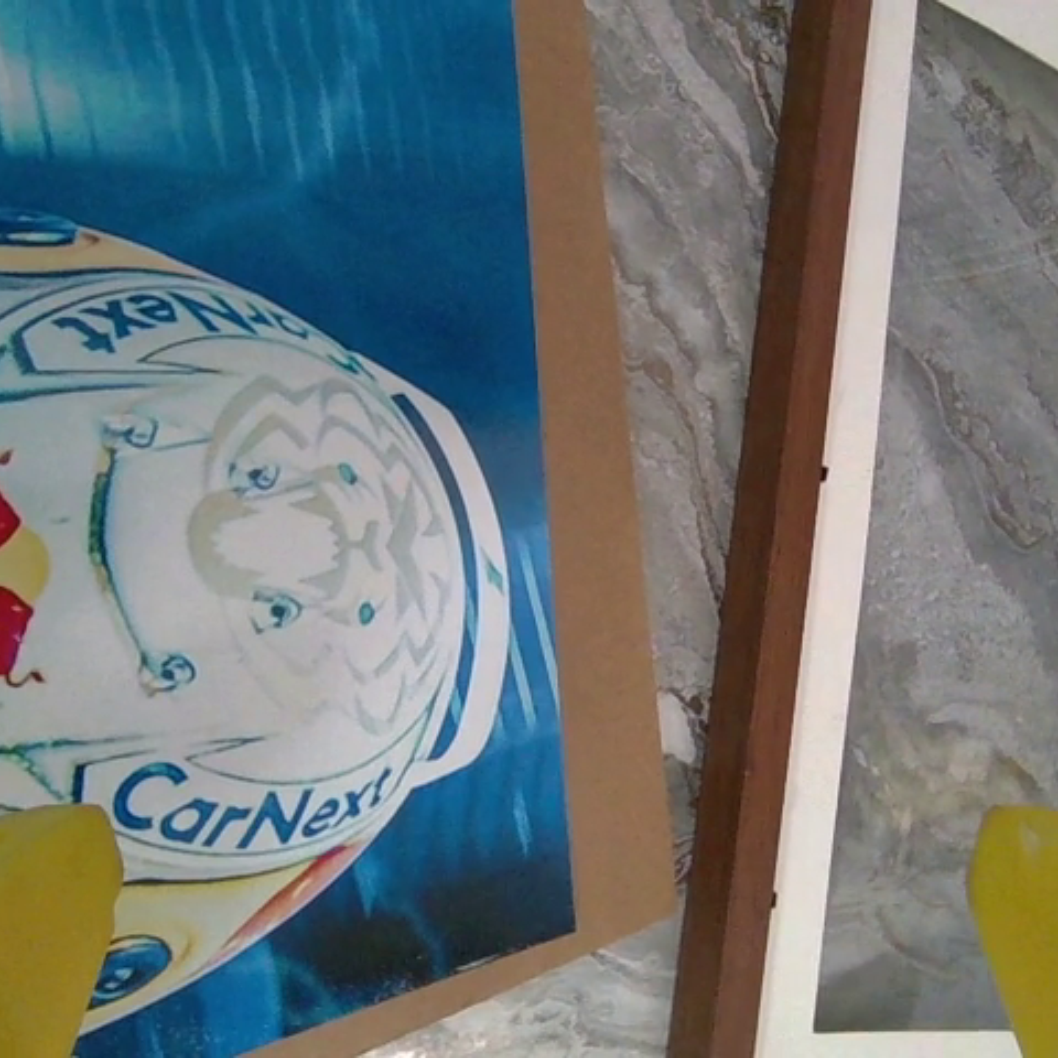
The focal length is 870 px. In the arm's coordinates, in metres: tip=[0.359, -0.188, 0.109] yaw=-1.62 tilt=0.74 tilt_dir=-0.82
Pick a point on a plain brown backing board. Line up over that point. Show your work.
Plain brown backing board: pixel (620, 825)
Spot straight below the gripper: (298, 732)
Offset right in the image ≈ 0.079 m
Offset up in the image ≈ -0.030 m
Image right, in the arm's axes = (cos(yaw), sin(yaw)) = (cos(-1.62), sin(-1.62)) = (-0.049, -0.999)
Image up, in the arm's axes = (-sin(yaw), cos(yaw)) = (0.999, -0.049)
Move = offset right · image right + offset up · image up = 0.079 · (-0.049, -0.999) + (-0.030) · (0.999, -0.049) = (-0.034, -0.077) m
New position = tip + move = (0.359, -0.188) + (-0.034, -0.077) = (0.325, -0.265) m
Length of the move = √((-0.034)² + (-0.077)²) = 0.084 m
Lined up to begin with (within 0.02 m)? 0.084 ≥ 0.02, so no
